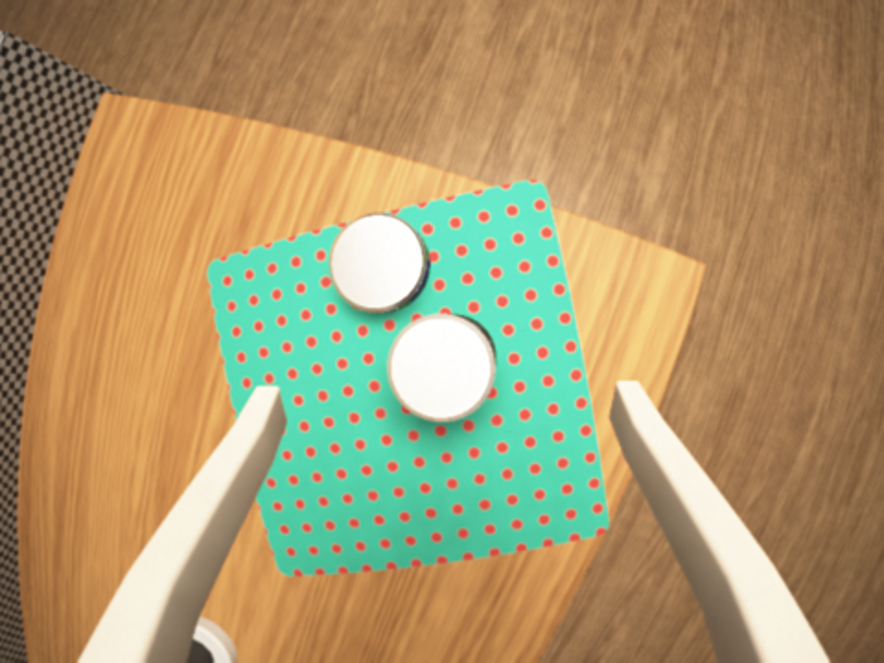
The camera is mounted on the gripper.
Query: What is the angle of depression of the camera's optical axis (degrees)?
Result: Roughly 83°
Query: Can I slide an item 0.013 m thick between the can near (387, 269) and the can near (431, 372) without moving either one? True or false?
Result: True
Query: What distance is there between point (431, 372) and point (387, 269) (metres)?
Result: Roughly 0.117 m
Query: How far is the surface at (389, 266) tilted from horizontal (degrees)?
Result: Roughly 0°
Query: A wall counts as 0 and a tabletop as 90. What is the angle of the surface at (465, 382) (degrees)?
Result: Roughly 90°
